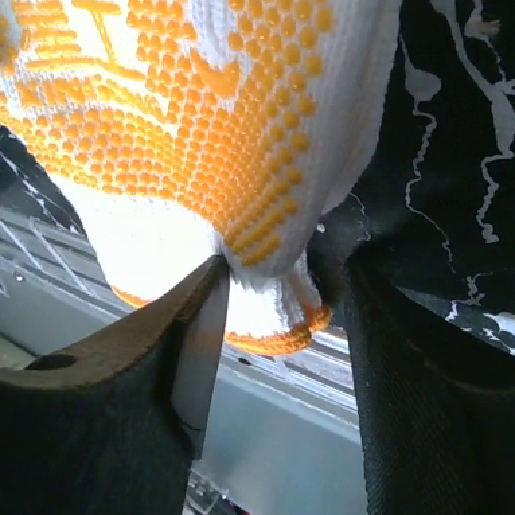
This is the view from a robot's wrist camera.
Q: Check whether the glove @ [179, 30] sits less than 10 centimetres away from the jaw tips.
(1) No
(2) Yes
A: (2) Yes
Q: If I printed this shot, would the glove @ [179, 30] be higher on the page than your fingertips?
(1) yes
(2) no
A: (1) yes
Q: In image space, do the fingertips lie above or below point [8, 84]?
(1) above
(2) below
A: (2) below
